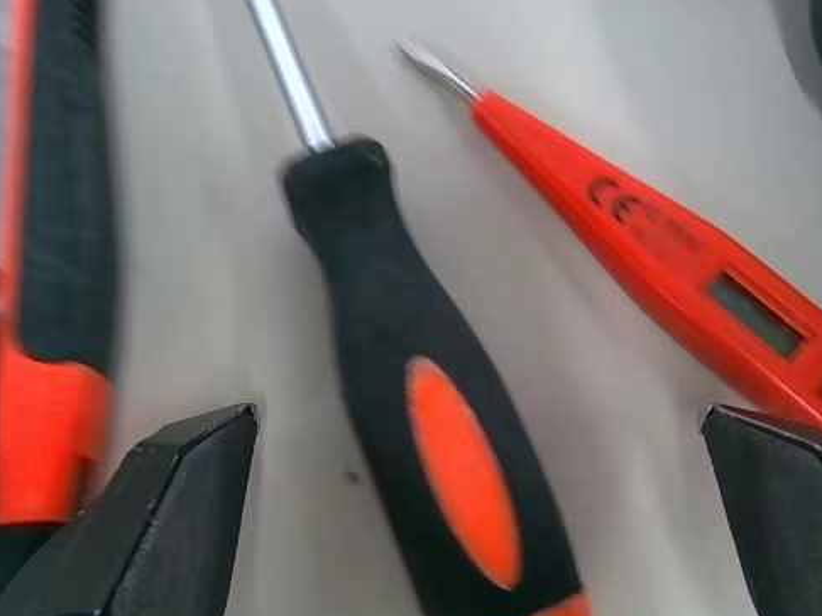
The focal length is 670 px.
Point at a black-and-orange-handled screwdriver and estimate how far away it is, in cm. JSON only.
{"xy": [454, 466], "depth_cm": 9.4}
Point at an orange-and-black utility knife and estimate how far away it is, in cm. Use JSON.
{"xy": [2, 288], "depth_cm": 9.9}
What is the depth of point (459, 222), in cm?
11.9
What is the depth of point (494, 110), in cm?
12.1
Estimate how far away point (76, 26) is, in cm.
11.5
